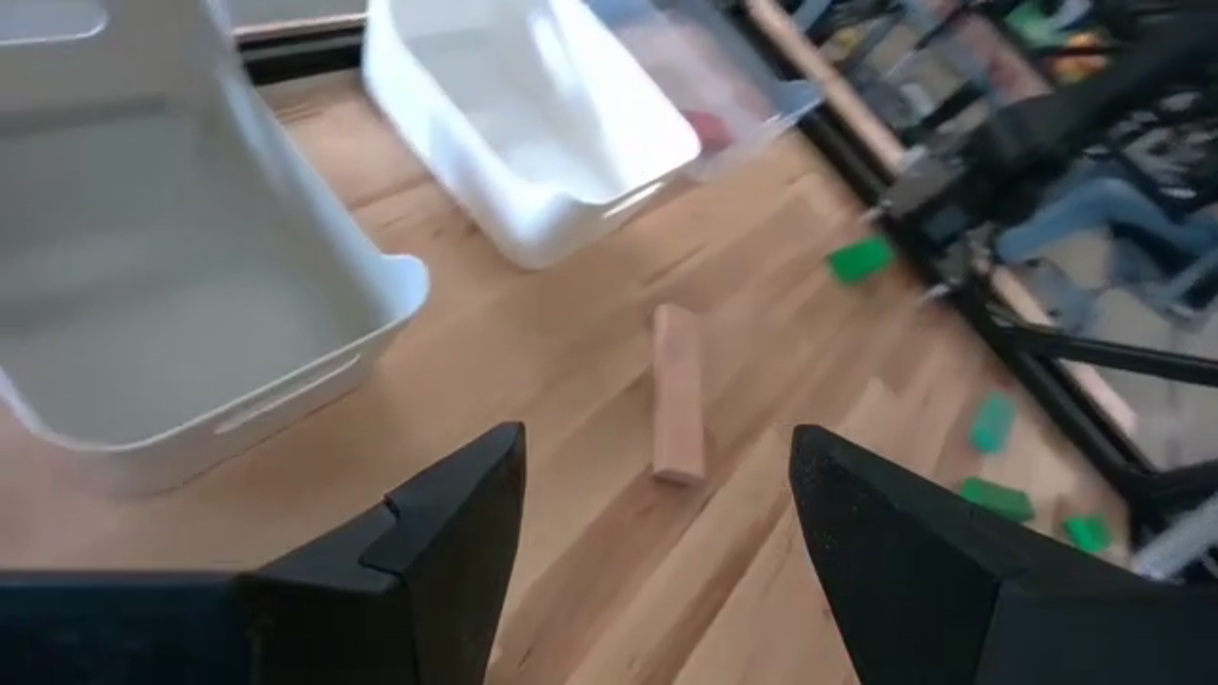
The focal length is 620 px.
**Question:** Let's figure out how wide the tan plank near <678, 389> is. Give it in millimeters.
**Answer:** 33 mm.

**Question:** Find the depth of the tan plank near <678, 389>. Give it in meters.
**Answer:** 0.393 m.

